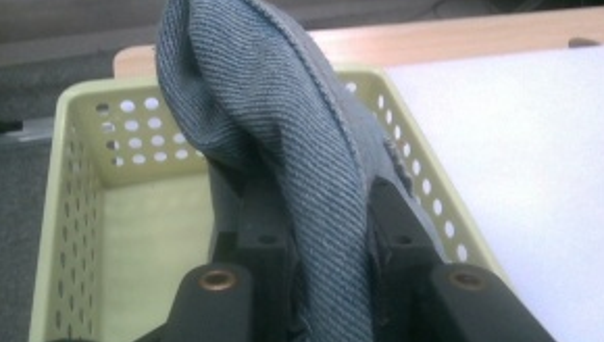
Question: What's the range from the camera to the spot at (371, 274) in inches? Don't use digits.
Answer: Three inches.

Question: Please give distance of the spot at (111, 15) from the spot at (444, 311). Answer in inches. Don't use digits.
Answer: Sixty-eight inches.

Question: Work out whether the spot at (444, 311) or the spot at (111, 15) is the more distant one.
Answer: The spot at (111, 15).

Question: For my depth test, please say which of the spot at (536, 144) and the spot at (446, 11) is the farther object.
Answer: The spot at (446, 11).

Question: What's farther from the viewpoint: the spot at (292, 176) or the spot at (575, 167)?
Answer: The spot at (575, 167).

